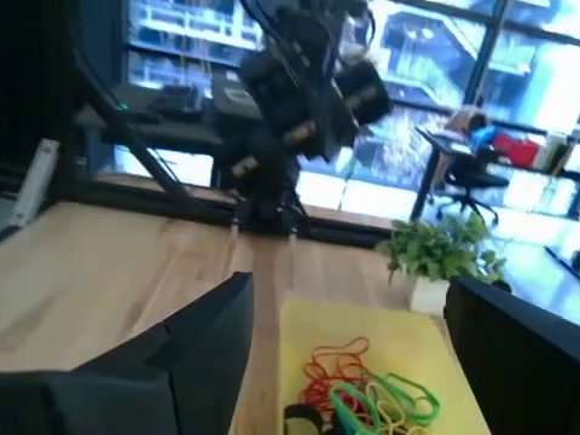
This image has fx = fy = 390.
Query: Need depth of the point at x=168, y=361 from the camera.
Result: 6cm
Query: What's the camera depth reading for the point at x=419, y=41?
Result: 328cm
Query: The point at x=444, y=48 — depth?
Result: 328cm
Query: How much more depth does the point at x=193, y=206 have than the point at x=546, y=381?
Result: 67cm
